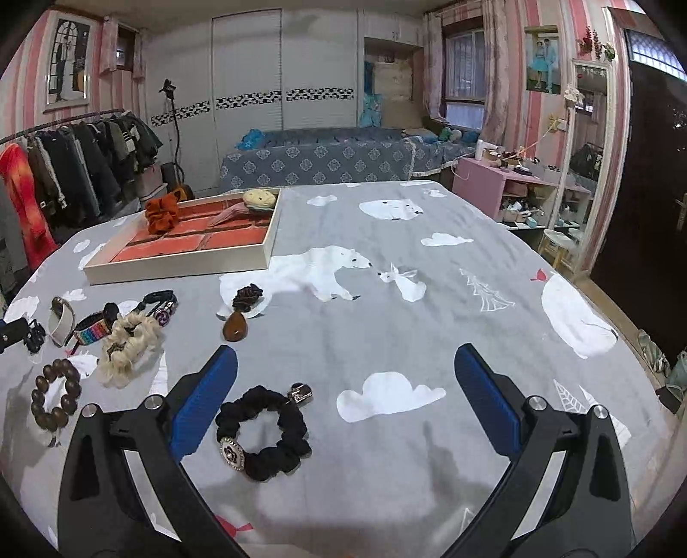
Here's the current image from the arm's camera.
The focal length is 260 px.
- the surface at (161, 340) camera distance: 218 mm
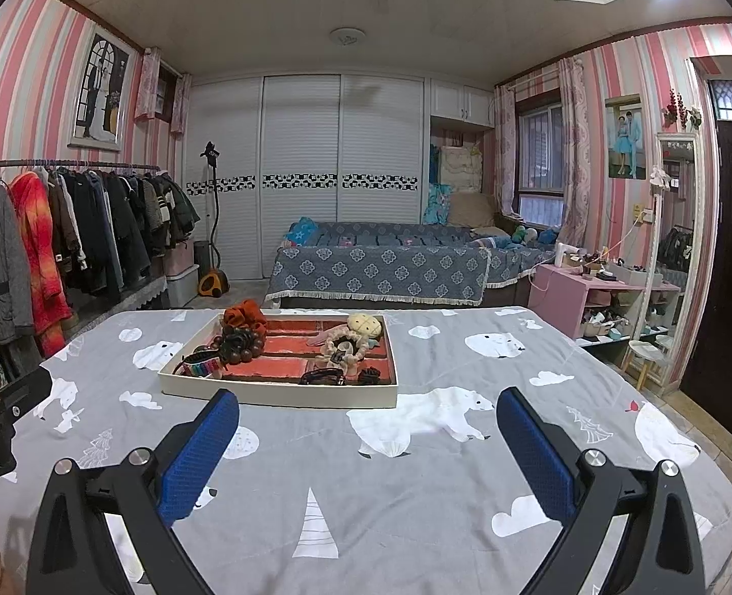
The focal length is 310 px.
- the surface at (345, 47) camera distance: 2598 mm
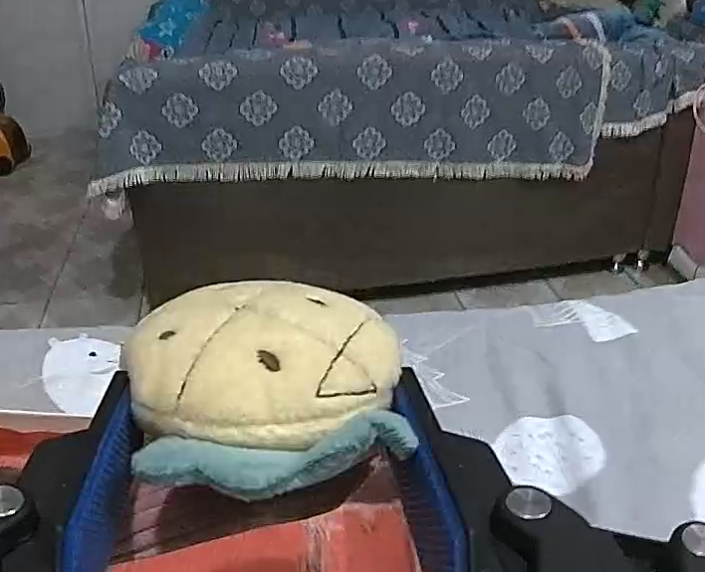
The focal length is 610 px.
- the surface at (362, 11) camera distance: 2845 mm
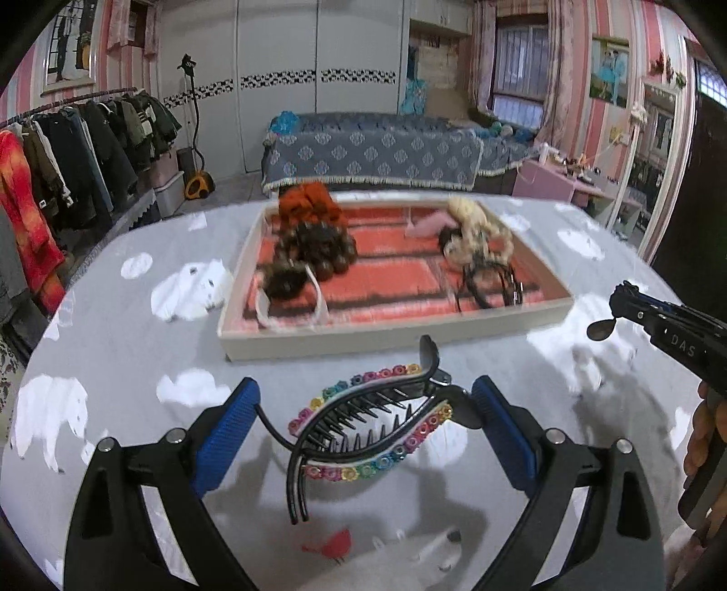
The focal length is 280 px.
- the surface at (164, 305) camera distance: 254 mm
